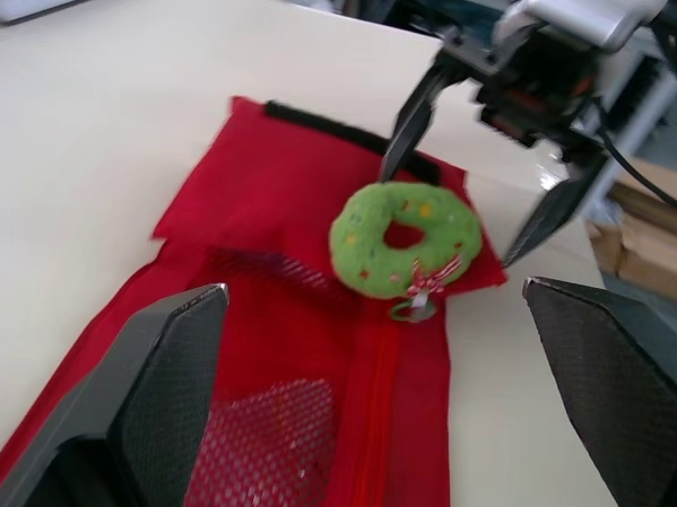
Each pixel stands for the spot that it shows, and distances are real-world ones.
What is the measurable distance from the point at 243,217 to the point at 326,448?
4.45 inches

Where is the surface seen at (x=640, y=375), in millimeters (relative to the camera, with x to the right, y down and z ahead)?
(44, 18, 64)

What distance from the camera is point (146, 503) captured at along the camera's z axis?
0.203 feet

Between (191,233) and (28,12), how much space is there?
42.4 cm

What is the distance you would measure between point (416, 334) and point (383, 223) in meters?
0.066

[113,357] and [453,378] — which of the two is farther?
[453,378]

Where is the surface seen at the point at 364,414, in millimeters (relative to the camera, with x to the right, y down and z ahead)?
(11, 70, 193)

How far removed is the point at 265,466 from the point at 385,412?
56 mm

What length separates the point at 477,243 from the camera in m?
0.211

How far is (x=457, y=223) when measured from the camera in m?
0.209

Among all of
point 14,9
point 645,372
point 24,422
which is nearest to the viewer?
point 645,372

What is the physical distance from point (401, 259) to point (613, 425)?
0.446 ft

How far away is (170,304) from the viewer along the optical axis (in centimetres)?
8.3

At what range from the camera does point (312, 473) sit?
0.566 feet

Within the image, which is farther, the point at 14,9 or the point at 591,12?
the point at 14,9

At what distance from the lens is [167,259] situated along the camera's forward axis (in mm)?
230

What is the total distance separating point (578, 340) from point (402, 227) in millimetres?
141

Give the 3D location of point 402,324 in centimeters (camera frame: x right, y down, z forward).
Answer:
(3.4, 3.7, 23.3)

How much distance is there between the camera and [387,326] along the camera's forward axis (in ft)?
0.751

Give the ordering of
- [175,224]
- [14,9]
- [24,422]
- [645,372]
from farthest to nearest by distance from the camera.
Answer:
1. [14,9]
2. [175,224]
3. [24,422]
4. [645,372]

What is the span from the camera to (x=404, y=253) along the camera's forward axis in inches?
8.10

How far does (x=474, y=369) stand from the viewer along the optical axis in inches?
9.27

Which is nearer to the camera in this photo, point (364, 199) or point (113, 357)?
point (113, 357)
